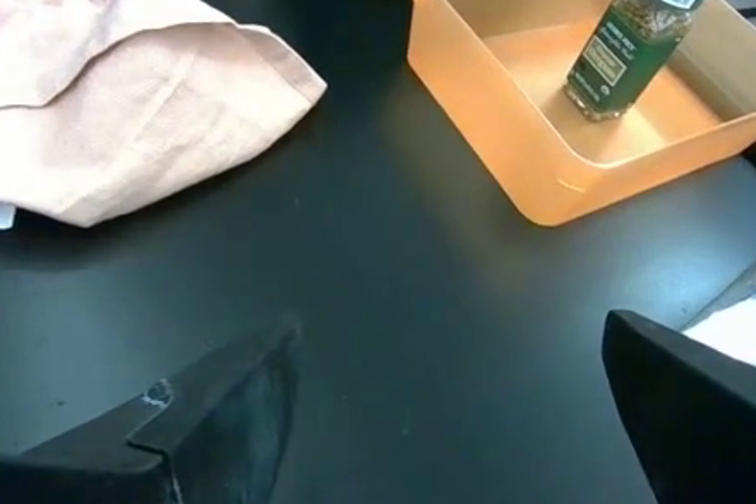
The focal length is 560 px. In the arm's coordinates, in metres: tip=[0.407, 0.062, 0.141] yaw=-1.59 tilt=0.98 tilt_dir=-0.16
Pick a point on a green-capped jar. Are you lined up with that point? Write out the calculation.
Green-capped jar: pixel (643, 26)
Where the gripper would land if lowered vertically: (358, 496)
Error right in the image: about 0.158 m
Error up in the image: about 0.275 m
Image right, in the arm's axes = (cos(yaw), sin(yaw)) = (cos(-1.59), sin(-1.59)) = (-0.019, -1.000)
Image up, in the arm's axes = (-sin(yaw), cos(yaw)) = (1.000, -0.019)
Move = error right * image right + error up * image up = 0.158 * (-0.019, -1.000) + 0.275 * (1.000, -0.019) = (0.272, -0.163) m
New position = tip + move = (0.407, 0.062) + (0.272, -0.163) = (0.679, -0.101) m
Distance to move = sqrt(0.272^2 + (-0.163)^2) = 0.317 m
Lined up (within 0.02 m)? 0.317 >= 0.02, so no
